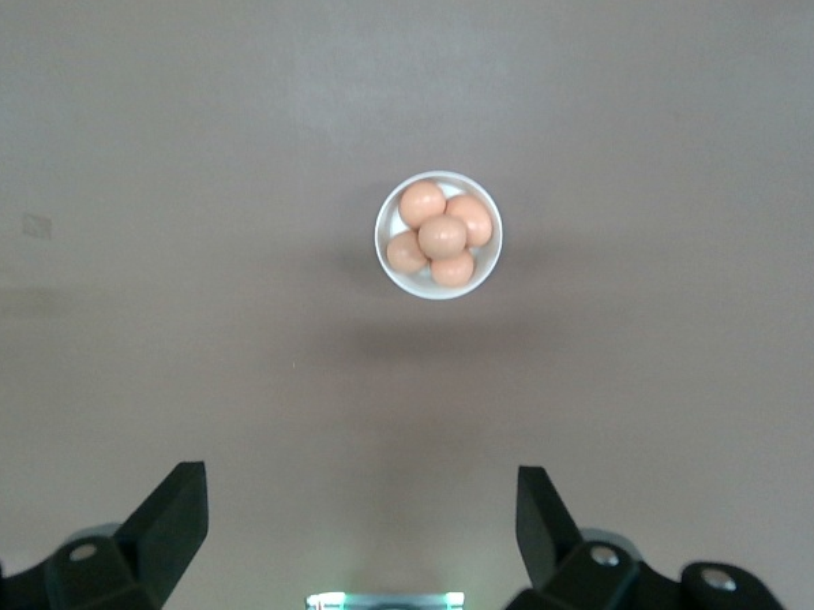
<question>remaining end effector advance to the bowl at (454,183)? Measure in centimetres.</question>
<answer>Around 37.1 cm</answer>
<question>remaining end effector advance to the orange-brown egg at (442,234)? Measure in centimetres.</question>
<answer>Around 34.1 cm</answer>
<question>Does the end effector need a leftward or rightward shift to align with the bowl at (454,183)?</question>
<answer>Right</answer>
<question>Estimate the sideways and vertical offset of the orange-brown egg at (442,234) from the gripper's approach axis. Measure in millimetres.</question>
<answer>Right 52 mm / up 68 mm</answer>
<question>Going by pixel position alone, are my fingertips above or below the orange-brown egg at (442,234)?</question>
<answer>Below</answer>
